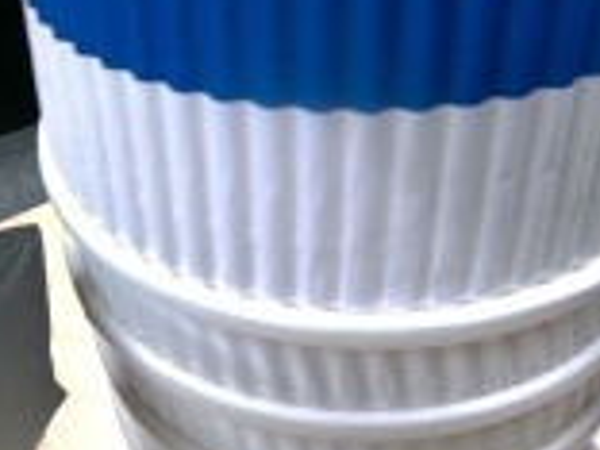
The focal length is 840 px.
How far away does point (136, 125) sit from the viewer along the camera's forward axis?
0.213 feet

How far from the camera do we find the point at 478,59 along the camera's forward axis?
0.057 m

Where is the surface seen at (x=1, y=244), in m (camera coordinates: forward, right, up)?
(0.087, -0.031, -0.002)

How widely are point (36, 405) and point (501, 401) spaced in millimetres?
48

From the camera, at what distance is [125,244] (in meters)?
0.073

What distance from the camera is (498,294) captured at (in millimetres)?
70

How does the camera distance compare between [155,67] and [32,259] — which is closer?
[155,67]

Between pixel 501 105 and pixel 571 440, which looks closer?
pixel 501 105

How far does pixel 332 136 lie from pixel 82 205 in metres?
0.028

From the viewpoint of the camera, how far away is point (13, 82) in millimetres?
1543

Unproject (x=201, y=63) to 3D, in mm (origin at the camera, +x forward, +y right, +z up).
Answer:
(59, -7, 11)

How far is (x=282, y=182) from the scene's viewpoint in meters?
0.063

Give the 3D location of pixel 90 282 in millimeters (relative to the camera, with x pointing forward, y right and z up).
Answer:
(80, -20, -6)

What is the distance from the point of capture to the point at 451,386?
7.4cm

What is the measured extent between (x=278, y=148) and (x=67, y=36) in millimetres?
20

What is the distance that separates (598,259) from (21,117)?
5.369 ft

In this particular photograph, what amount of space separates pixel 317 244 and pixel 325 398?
16 millimetres

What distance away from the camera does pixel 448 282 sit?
0.223 ft

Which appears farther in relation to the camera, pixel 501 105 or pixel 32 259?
pixel 32 259

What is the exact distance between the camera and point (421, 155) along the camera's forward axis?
0.061 m

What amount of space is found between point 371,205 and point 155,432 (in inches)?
1.48
